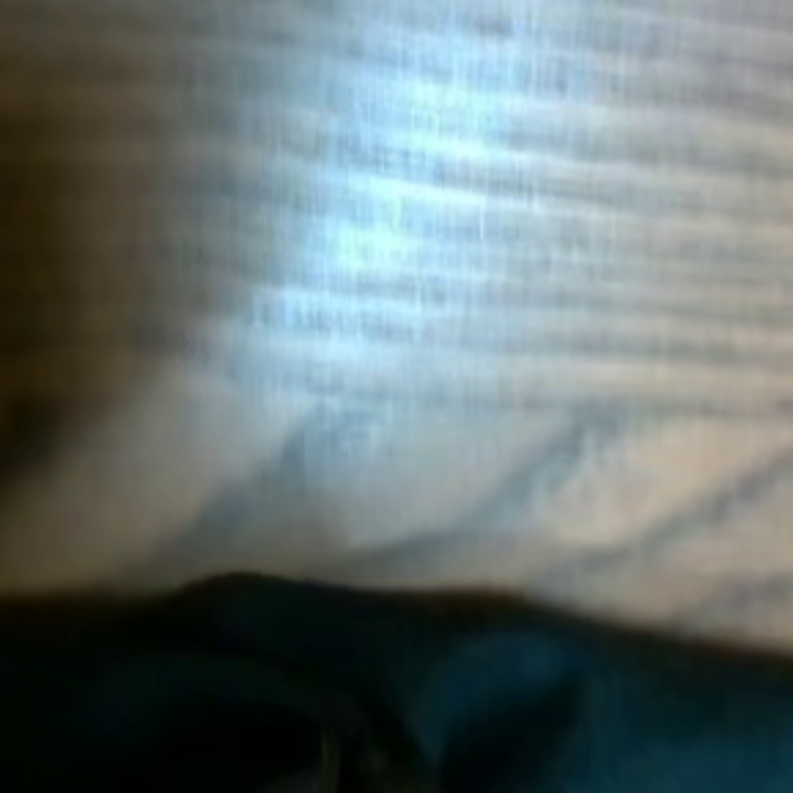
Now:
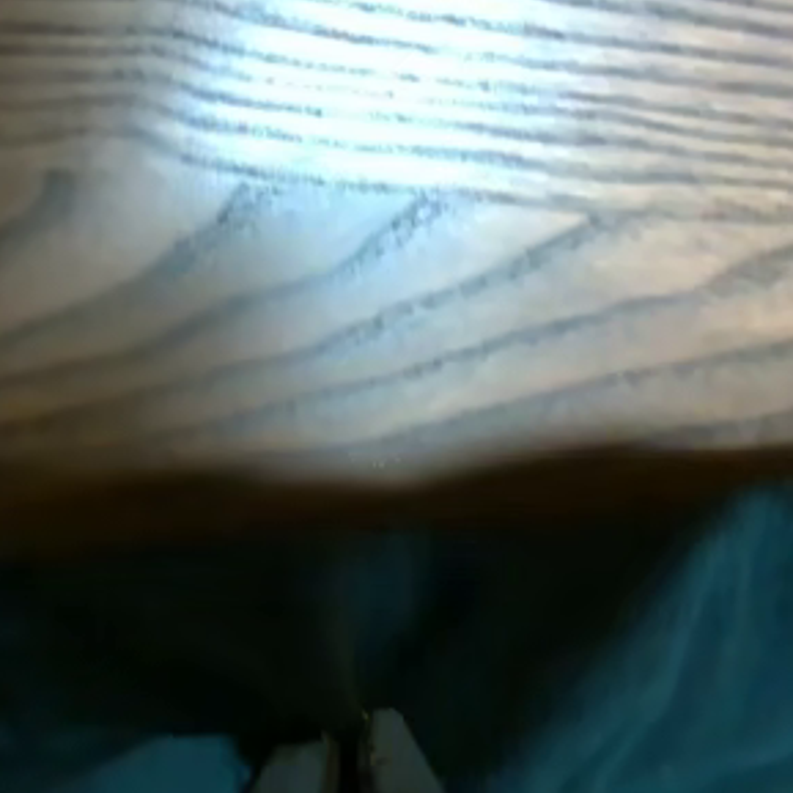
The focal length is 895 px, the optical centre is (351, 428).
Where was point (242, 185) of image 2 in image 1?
[320, 410]
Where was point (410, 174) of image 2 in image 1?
[573, 382]
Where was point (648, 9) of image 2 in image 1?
out of view
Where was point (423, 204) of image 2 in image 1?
[591, 425]
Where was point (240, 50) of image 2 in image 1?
[321, 210]
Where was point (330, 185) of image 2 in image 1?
[456, 404]
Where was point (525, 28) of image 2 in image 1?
[745, 165]
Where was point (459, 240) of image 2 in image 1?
[641, 473]
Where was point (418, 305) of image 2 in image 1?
[578, 567]
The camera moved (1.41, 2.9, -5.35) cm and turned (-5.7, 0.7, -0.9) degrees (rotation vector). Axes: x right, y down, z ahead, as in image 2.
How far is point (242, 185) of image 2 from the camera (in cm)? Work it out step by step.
Same point in image 1: (320, 410)
Lens distortion: small
With the camera's turn undone = (320, 410) rotated by (5.7, -0.7, 0.9) degrees = (310, 320)
Shift in y = 320 - 185 = 135 px
Pixels from centre = 320 - 428 = -108 px
Depth = (focal length · move down - pixels from centre · move ahead) / shift = (895 · 2.9 - (-108) · (-5.35)) / 135 = (2595.5 - 577.8) / 135 = 2017.7 / 135 = 14.9 cm
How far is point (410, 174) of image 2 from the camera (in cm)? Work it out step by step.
Same point in image 1: (573, 382)
Lens distortion: small
With the camera's turn undone = (573, 382) rotated by (5.7, -0.7, 0.9) degrees = (565, 296)
Shift in x = 565 - 410 = 155 px
Pixels from centre = 565 - 351 = 214 px
Depth = (focal length · move right - pixels from centre · move ahead) / shift = (895 · 1.41 - 214 · (-5.35)) / 155 = (1261.95 - (-1144.9)) / 155 = 2406.85 / 155 = 15.5 cm
